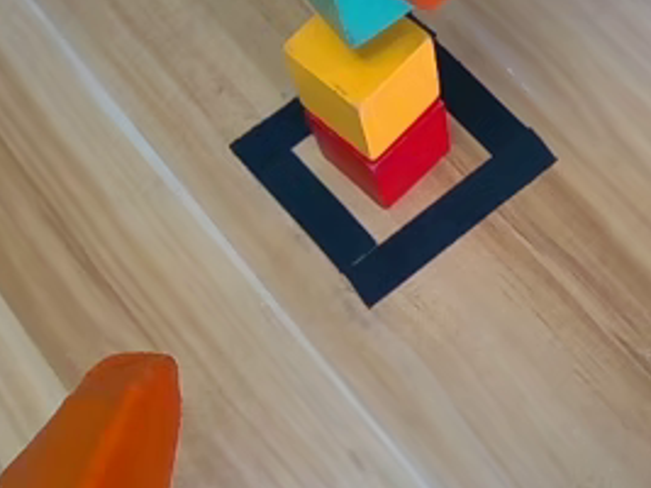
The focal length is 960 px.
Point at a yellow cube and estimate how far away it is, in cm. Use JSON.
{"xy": [371, 91], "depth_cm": 33.9}
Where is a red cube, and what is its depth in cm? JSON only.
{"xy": [386, 176], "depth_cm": 38.6}
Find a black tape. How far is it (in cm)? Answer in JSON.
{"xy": [376, 264], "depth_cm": 40.1}
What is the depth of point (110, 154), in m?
0.430
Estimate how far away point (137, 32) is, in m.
0.448
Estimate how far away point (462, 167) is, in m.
0.410
